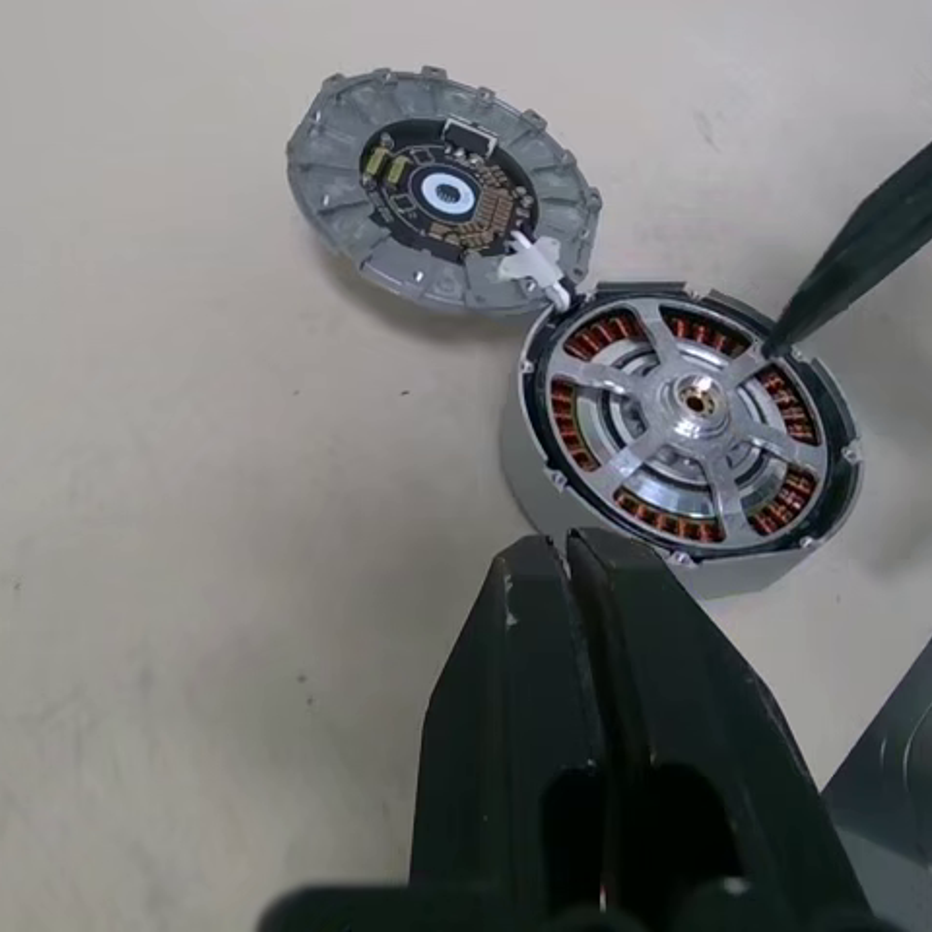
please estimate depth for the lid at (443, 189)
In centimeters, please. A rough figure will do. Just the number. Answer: 22
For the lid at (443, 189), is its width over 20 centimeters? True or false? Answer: False
